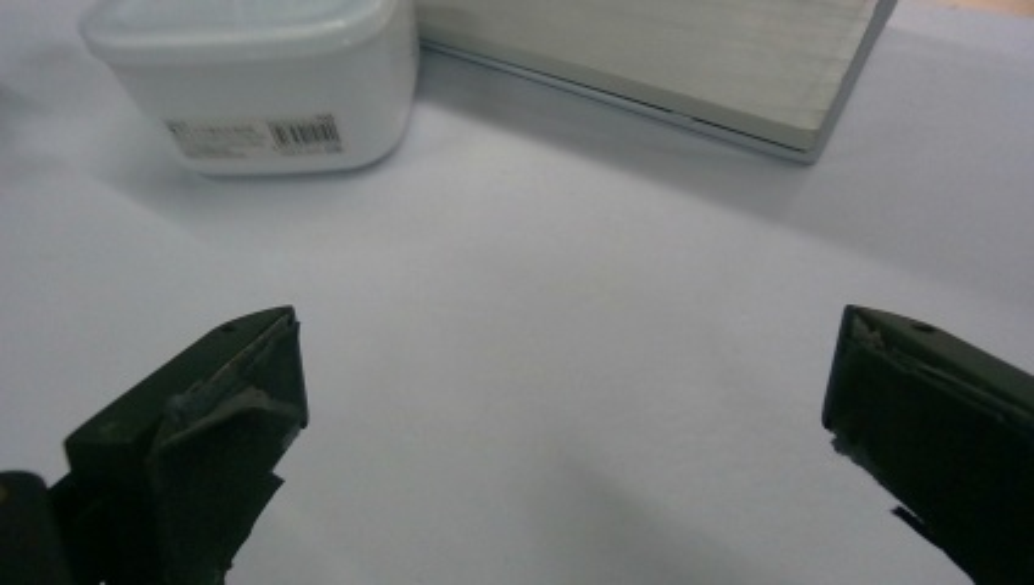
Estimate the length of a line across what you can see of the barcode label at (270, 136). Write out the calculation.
Physical span ~ 6.6 cm
Endpoints: (174, 140), (340, 134)
Span in the image = sqrt((340 - 174)**2 + (140 - 134)**2) = 166 px
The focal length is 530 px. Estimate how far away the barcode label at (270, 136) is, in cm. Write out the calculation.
Depth = focal length * physical span / span in the image = 530 * 6.6 / 166 = 21.1 cm
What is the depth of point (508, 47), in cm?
26.9
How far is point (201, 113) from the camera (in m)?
0.200
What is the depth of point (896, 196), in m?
0.209
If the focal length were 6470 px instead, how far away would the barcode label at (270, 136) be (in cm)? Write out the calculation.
Depth = focal length * physical span / span in the image = 6470 * 6.6 / 166 = 257.2 cm
